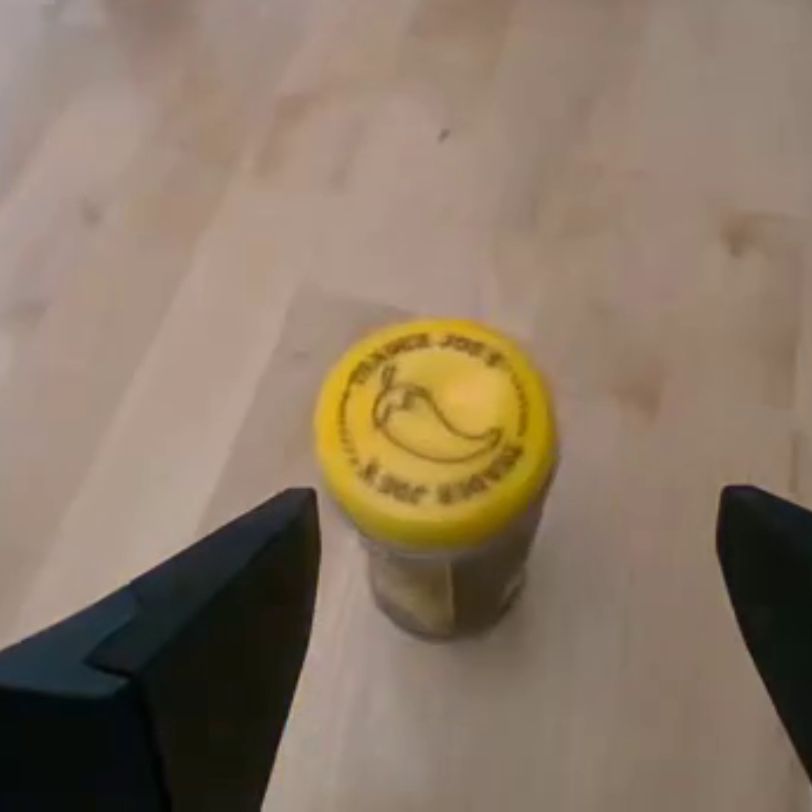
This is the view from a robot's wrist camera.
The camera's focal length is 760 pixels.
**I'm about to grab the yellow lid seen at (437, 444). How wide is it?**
I'd put it at 0.046 meters.

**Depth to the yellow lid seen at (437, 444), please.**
Estimated at 0.143 meters.

